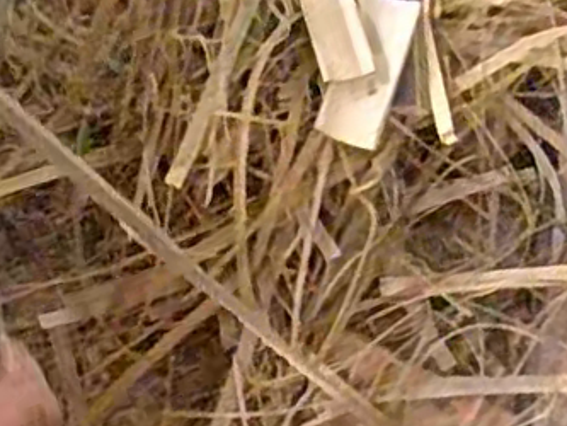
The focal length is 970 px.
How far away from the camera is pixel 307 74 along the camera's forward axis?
876 mm

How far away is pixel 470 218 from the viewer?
2.953 ft

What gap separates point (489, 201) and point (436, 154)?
7.0 centimetres

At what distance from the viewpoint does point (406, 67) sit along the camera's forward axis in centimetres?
84.5

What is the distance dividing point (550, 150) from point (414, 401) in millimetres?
271

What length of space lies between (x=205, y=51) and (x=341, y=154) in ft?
0.48

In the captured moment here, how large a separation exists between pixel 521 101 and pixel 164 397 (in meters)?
0.42

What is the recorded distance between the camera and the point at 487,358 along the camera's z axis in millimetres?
884

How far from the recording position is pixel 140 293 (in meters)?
0.85

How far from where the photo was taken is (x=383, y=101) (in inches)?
32.54

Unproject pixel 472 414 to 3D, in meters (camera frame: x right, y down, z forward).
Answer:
(0.157, 0.167, 0.819)

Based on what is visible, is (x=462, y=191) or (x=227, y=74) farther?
(x=462, y=191)

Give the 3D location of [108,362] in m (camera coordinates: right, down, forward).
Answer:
(-0.152, 0.128, 0.847)

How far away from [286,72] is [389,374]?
0.27 m

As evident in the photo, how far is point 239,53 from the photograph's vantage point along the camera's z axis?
0.81m

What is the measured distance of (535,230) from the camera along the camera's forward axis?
886 millimetres

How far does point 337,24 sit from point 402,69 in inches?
2.68

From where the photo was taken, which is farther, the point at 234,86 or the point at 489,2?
the point at 489,2

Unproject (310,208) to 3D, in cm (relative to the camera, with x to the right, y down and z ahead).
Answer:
(2.3, -0.4, 83.3)

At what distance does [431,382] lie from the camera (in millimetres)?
826
